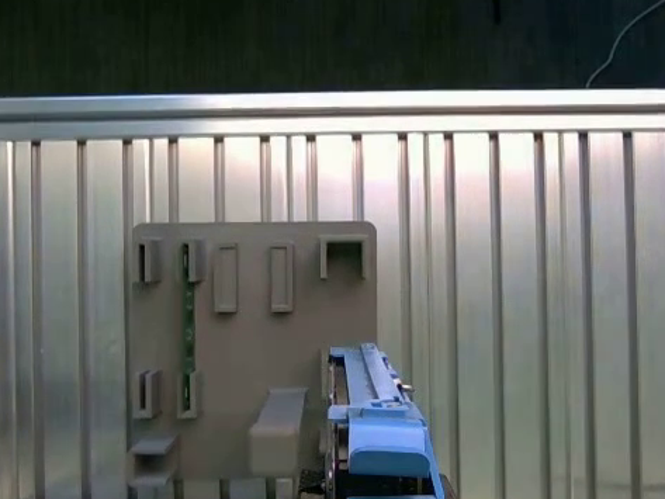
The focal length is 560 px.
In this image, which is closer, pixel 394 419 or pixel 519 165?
pixel 394 419

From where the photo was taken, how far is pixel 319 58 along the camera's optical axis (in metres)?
1.329

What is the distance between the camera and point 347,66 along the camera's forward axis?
1.328m

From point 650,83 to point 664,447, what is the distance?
113.7cm

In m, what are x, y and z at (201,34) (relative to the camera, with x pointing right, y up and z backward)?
(-0.311, 0.513, -1.333)

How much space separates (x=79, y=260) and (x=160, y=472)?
191 millimetres

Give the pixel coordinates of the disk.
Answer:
(371,405)

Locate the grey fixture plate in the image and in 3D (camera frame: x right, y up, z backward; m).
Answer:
[252,336], at (-0.067, -0.073, -0.466)

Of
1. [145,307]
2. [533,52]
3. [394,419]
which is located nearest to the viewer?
[394,419]

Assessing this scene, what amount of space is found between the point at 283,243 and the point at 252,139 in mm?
96

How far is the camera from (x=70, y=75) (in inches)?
52.42

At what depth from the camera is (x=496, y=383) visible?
477 millimetres

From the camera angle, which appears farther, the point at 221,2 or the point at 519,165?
the point at 221,2

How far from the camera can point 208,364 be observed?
465 millimetres

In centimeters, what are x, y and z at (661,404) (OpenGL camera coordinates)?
(28.9, -13.6, -47.6)

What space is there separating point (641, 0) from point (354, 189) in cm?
126.1

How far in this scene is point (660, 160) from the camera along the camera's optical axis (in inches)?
18.99

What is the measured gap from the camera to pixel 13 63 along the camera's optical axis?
4.377 feet

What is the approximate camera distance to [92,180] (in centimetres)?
48.1
